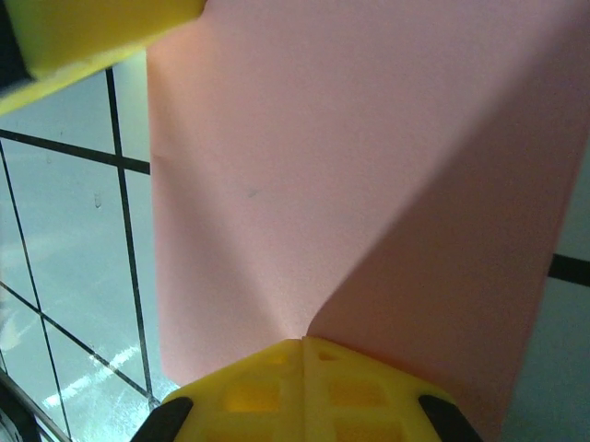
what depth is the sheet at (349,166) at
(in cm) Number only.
7.3

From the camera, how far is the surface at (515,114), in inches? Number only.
2.2

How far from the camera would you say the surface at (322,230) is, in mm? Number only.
81

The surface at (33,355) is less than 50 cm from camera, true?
yes

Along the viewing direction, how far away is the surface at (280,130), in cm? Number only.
8.0

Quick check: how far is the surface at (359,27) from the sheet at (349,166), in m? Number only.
0.025

